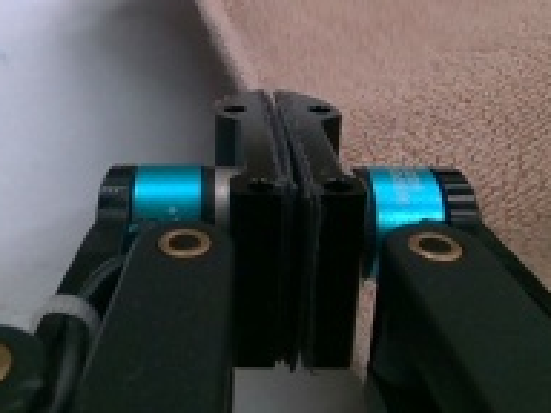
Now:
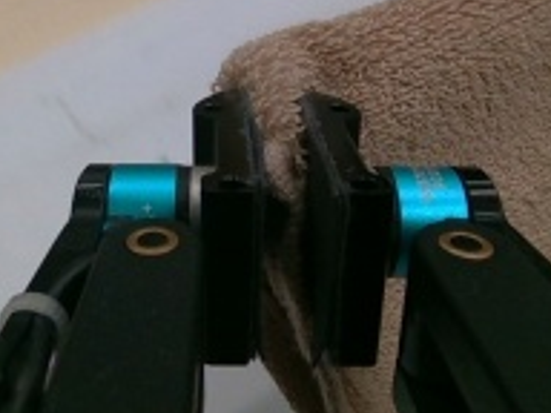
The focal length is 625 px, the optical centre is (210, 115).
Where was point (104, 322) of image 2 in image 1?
on the gripper
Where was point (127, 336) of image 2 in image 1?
on the gripper
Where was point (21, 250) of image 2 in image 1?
out of view
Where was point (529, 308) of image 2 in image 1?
on the gripper
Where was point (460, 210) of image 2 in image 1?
on the gripper
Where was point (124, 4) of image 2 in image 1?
out of view
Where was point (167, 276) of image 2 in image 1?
on the gripper
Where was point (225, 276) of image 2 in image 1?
on the gripper
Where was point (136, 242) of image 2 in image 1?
on the gripper
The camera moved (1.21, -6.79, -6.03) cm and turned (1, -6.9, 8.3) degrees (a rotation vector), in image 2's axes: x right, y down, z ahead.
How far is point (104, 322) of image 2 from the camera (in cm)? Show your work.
In image 1: it moves with the camera, so can't triangulate
Depth by eye ≈ 5.8 cm
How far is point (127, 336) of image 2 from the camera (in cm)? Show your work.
In image 1: it moves with the camera, so can't triangulate
Depth by eye ≈ 5.7 cm
